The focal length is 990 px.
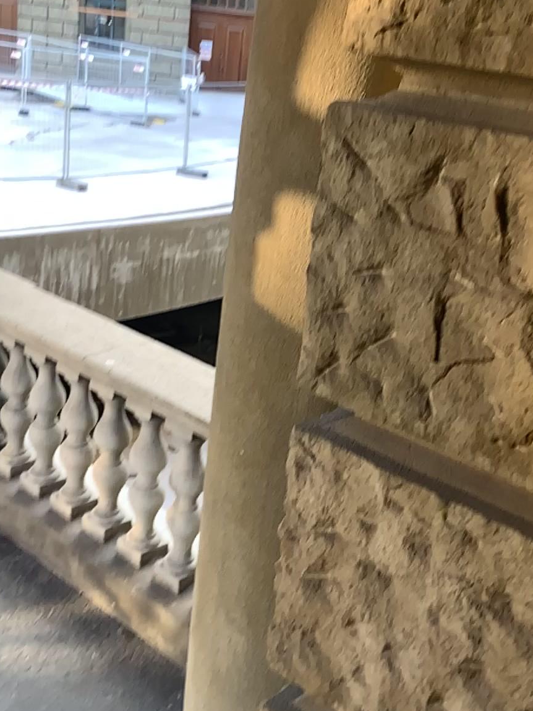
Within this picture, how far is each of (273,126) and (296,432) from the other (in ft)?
2.27

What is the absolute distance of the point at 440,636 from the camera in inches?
56.3

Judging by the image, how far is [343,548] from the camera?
153 centimetres

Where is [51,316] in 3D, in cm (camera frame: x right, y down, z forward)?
(-90, -16, 414)

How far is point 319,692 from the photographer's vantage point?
164cm

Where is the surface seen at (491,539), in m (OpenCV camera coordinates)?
(0.30, 0.25, 1.34)

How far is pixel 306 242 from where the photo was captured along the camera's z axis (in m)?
1.84

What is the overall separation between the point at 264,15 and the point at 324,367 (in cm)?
83

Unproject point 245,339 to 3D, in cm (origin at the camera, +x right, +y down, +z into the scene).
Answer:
(-4, -3, 213)

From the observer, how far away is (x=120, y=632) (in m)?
3.81

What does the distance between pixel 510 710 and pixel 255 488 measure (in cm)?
93

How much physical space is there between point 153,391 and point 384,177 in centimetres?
234

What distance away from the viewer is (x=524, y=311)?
4.03 ft

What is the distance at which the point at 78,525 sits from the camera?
4160 mm

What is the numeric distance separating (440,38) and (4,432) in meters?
3.54

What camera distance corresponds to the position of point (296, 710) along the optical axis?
68.4 inches

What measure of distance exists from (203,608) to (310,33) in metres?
1.35

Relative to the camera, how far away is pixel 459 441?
1355 mm
